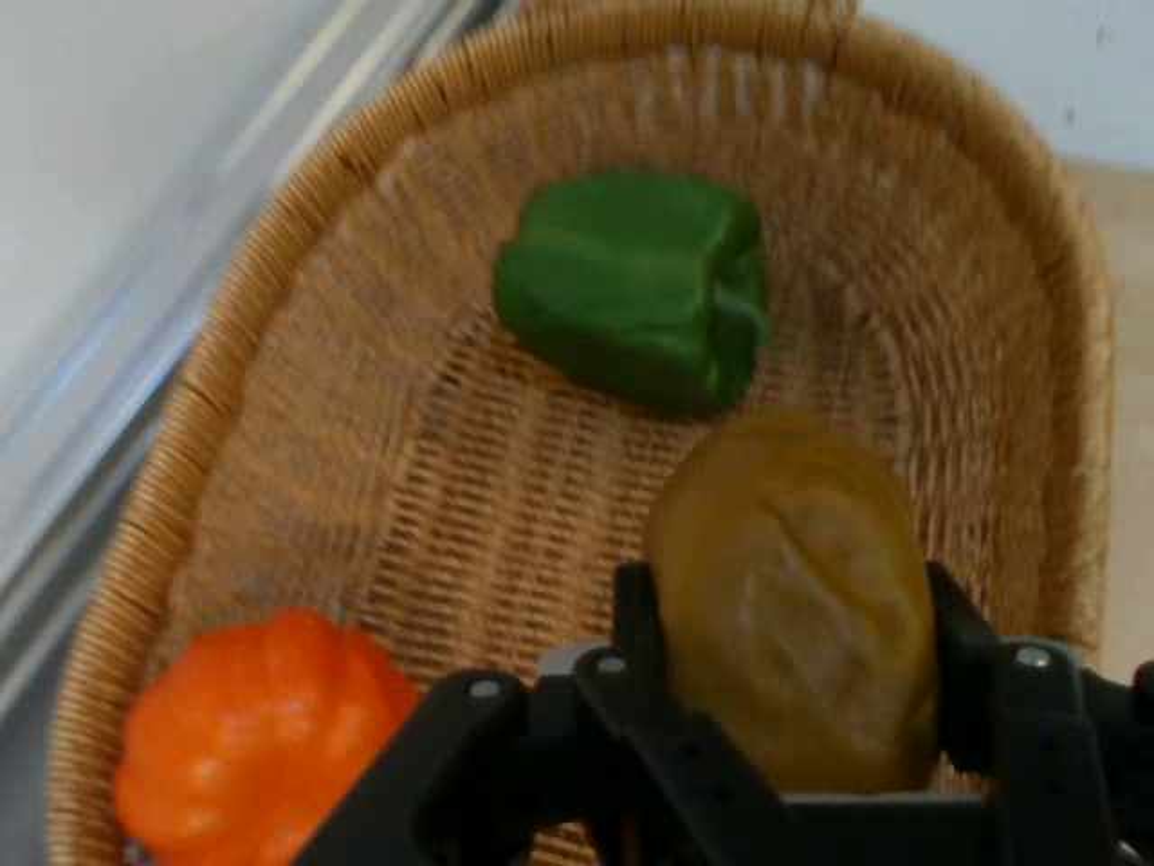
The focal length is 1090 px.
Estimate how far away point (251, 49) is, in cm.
50.5
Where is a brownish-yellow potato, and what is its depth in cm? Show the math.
Location: (796, 603)
Edges: (659, 612), (930, 594)
Apparent size = sqrt((930 - 659)^2 + (612 - 594)^2) = 272 px
True size ≈ 3.9 cm
Depth = focal length * true size / apparent size = 1090 * 3.9 / 272 = 15.6 cm
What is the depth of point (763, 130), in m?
0.38
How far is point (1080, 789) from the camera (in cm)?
10.3
